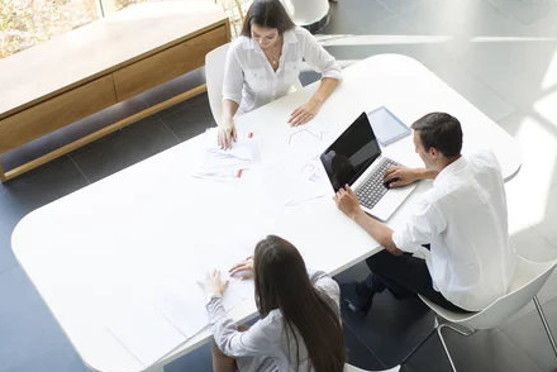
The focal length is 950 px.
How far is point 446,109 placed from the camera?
14.3 ft

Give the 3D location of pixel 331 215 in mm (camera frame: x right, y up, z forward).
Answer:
(214, -121, 3876)

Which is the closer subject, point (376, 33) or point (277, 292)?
point (277, 292)

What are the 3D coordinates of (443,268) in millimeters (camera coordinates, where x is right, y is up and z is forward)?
(660, -332, 3813)

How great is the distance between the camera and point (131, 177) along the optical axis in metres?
4.07

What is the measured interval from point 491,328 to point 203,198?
1.39 meters

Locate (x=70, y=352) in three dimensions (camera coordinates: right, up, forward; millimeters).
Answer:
(-974, -779, 4404)

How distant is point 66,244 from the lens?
3.79 m

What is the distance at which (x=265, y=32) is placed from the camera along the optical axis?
4.27 meters

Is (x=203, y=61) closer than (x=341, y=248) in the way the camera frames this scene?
No

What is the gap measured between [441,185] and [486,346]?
1.11 m

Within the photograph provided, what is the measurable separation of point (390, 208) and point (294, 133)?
2.07 ft

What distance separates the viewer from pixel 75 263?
12.2ft

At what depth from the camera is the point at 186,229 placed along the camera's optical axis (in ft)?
12.6

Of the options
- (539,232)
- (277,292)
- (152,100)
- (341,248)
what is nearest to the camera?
(277,292)

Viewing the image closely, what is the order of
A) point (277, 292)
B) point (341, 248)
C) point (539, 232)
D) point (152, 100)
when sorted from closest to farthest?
point (277, 292), point (341, 248), point (539, 232), point (152, 100)

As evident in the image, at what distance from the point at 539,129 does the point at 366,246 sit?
6.92 feet

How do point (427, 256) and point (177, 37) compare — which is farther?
point (177, 37)

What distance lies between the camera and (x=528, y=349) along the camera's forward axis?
171 inches

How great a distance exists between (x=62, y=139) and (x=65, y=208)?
5.41 feet

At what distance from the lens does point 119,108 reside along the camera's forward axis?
225 inches

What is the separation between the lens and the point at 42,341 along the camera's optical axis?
4451mm

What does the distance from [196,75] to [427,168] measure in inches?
90.2
